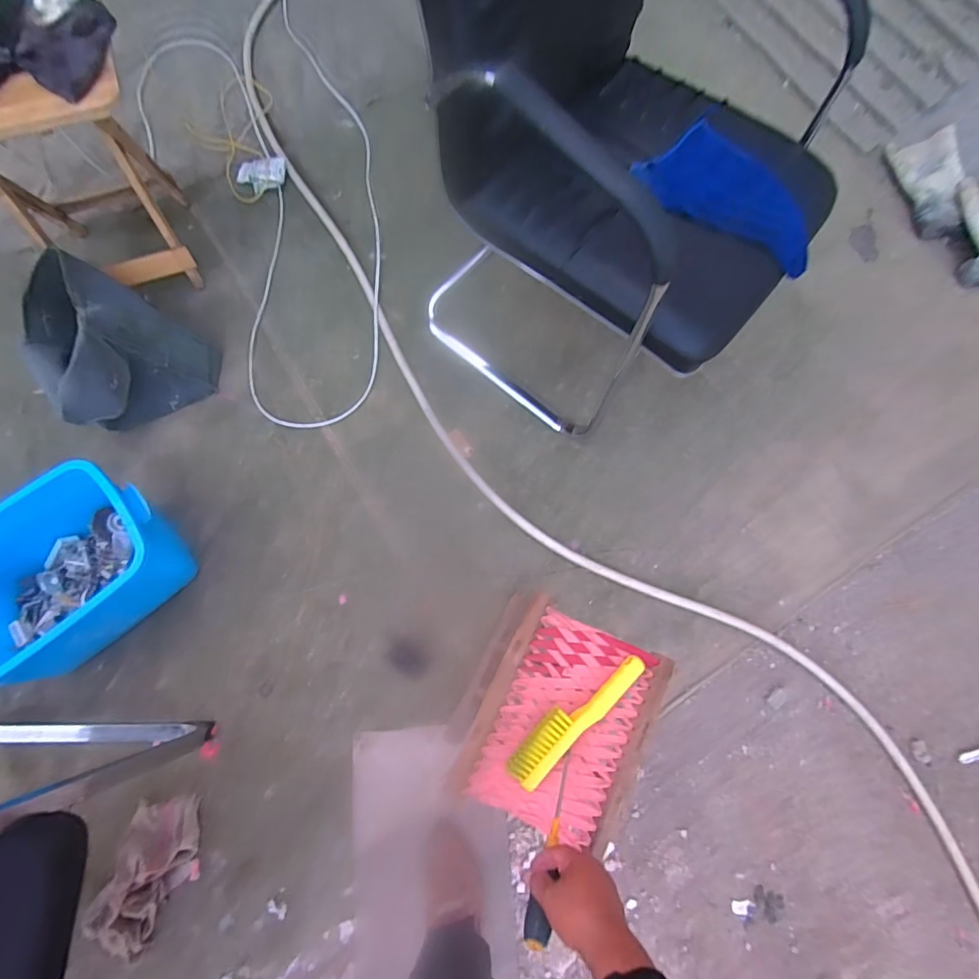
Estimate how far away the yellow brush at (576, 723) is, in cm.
71.4
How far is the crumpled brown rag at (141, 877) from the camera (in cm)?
86.4
